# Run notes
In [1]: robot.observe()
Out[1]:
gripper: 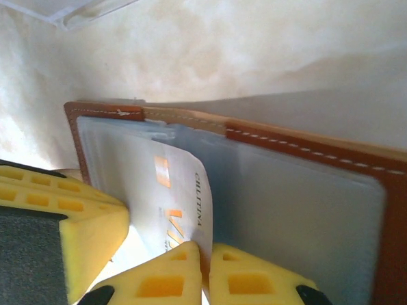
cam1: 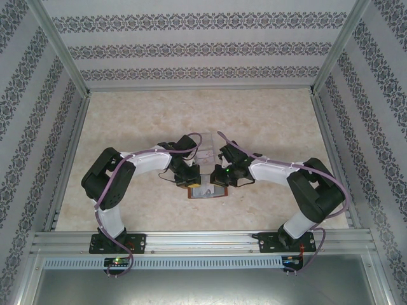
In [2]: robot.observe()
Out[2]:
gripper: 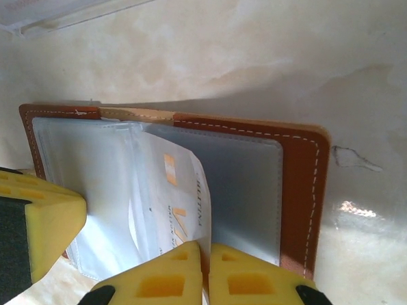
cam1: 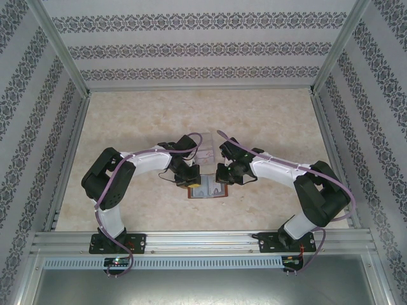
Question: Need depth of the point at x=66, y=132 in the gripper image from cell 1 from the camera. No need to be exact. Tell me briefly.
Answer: Around 16 centimetres.

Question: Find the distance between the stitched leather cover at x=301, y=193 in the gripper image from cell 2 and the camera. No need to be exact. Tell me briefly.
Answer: Maybe 10 centimetres.

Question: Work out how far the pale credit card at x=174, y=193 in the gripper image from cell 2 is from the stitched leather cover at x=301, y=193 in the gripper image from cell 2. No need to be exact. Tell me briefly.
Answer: Approximately 5 centimetres.

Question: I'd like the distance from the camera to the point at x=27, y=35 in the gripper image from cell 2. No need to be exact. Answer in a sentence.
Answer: The camera is 13 centimetres from the point at x=27, y=35 in the gripper image from cell 2.

